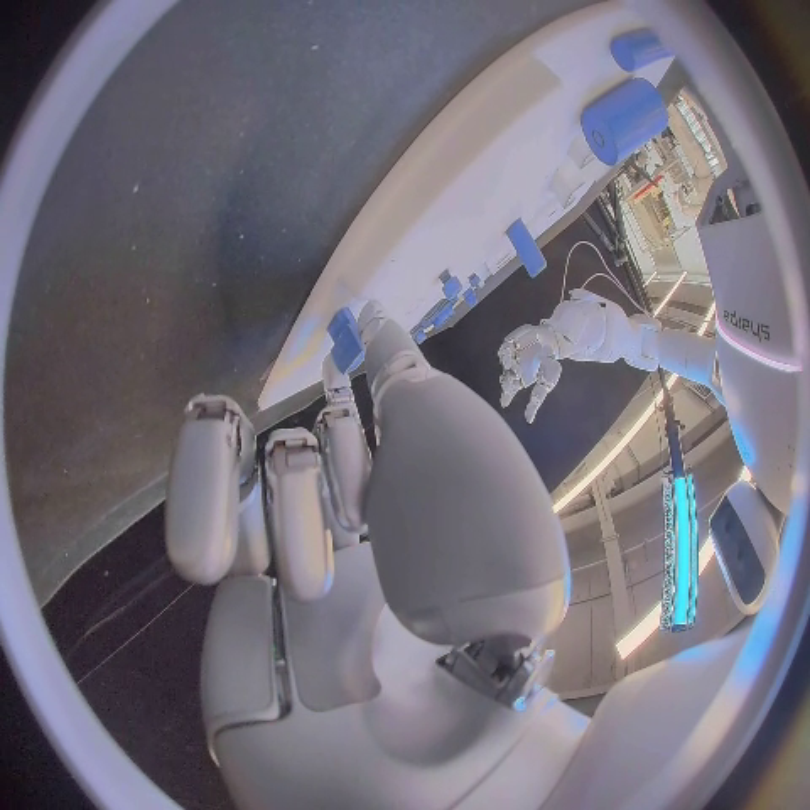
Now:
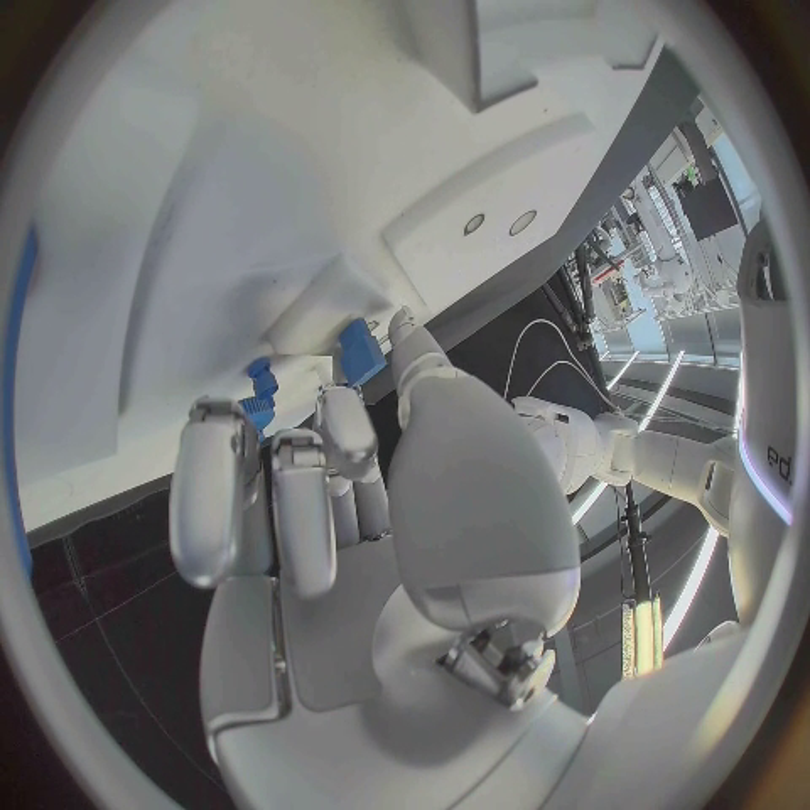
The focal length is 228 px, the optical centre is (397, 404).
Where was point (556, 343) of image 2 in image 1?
[596, 261]
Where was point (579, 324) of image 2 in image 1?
[615, 244]
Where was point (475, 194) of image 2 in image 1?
[554, 204]
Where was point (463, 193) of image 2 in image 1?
[551, 206]
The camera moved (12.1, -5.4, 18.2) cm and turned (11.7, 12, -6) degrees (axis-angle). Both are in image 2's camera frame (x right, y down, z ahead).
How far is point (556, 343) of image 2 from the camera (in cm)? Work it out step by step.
Match in image 1: (596, 261)
Lens distortion: too large to triangulate
Depth by eye ≈ 61.0 cm
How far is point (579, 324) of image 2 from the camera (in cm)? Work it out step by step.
Match in image 1: (615, 244)
Lens distortion: too large to triangulate
Depth by eye ≈ 55.1 cm
